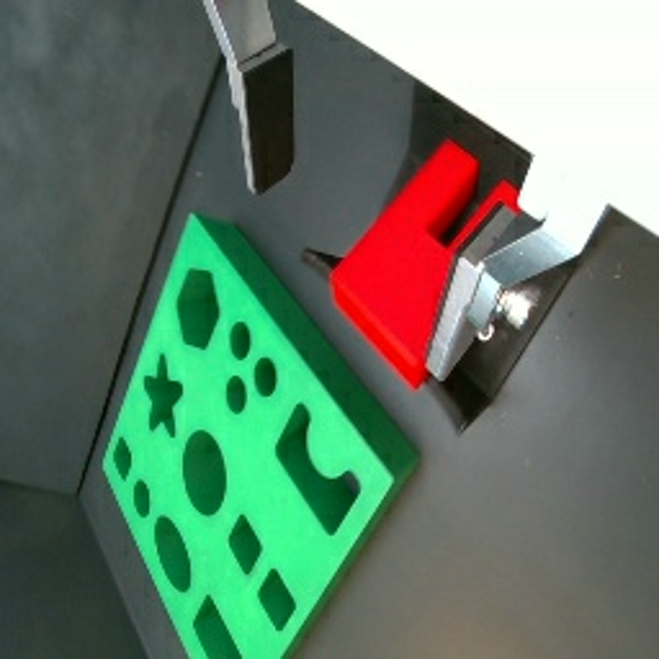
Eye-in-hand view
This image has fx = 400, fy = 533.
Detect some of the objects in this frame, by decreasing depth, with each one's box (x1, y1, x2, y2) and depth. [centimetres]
green shape sorter board: [103, 216, 417, 659], 30.5 cm
red plastic block: [330, 142, 517, 389], 21.5 cm

